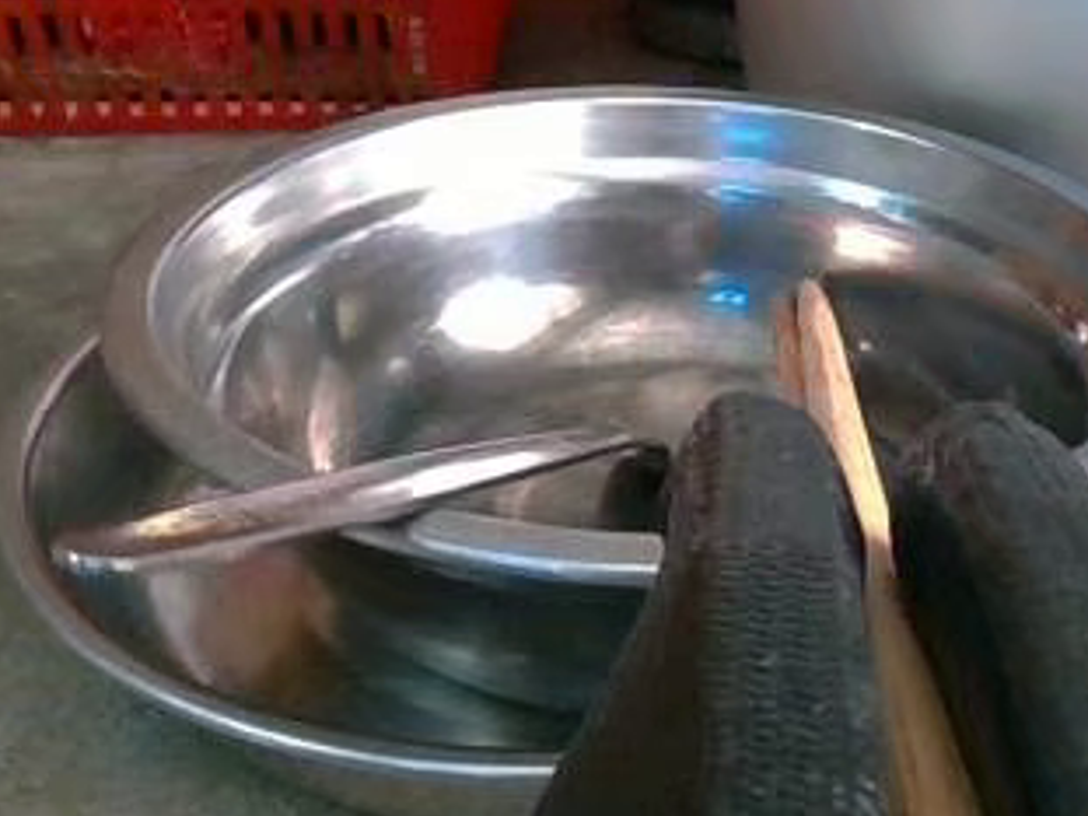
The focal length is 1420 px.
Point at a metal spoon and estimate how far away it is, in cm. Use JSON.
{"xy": [208, 530], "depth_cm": 15.9}
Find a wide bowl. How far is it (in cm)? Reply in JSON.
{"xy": [481, 267], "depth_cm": 25.4}
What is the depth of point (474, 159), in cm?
25.7
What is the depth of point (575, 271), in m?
0.259
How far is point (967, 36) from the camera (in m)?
0.281
